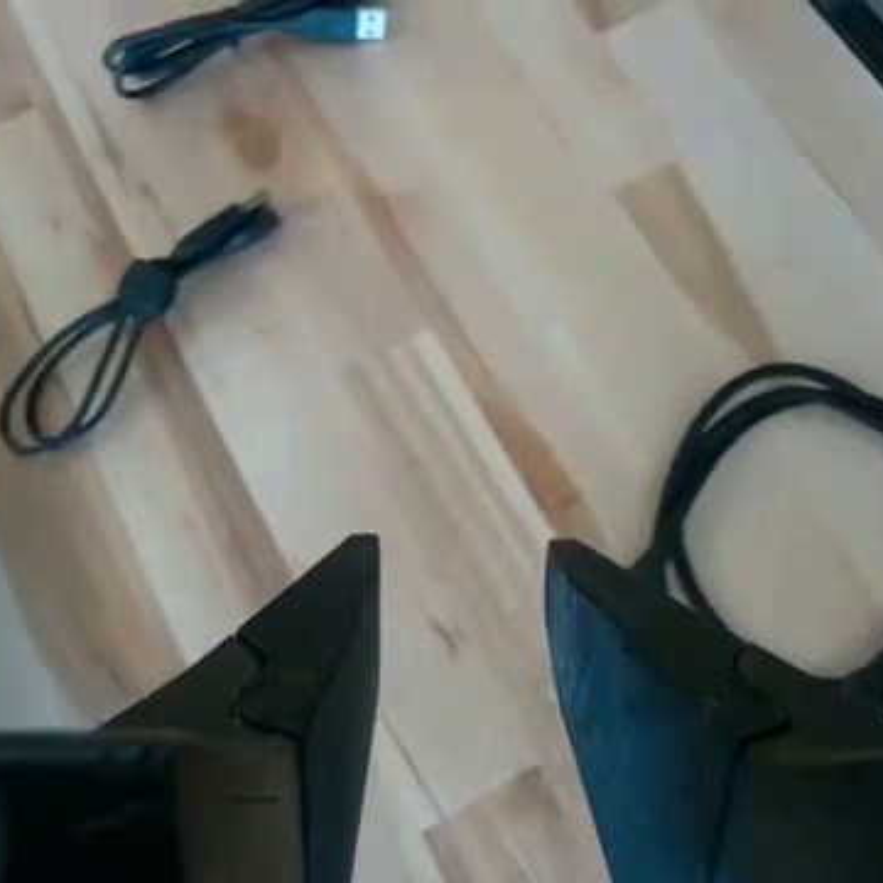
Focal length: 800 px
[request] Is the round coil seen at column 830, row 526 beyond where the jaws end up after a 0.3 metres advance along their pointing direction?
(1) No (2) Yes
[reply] (1)
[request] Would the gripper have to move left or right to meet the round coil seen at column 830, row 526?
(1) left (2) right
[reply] (2)
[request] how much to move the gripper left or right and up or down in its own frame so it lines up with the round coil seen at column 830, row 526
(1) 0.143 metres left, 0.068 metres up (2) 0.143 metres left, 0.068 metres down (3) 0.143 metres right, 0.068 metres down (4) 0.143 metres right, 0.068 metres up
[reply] (3)
